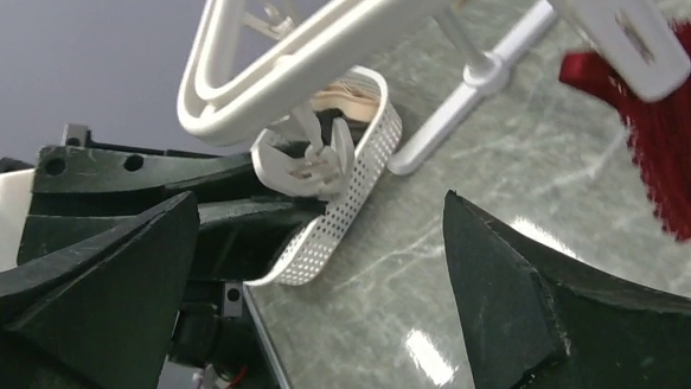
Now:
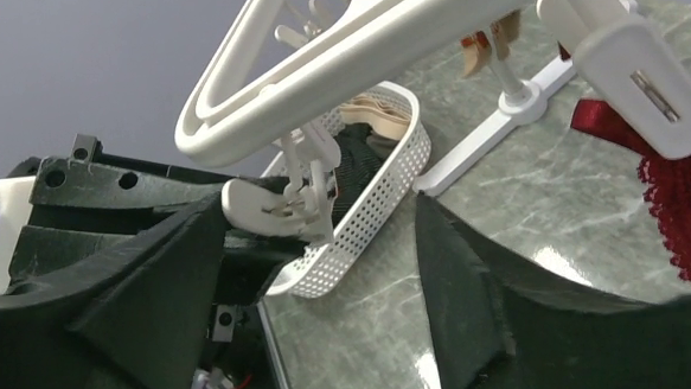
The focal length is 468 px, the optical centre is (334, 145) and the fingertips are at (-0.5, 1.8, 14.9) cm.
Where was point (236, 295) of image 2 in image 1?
[243, 270]
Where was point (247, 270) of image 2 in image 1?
[253, 244]
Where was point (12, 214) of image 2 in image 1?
[6, 206]
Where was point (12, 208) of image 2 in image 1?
[6, 201]
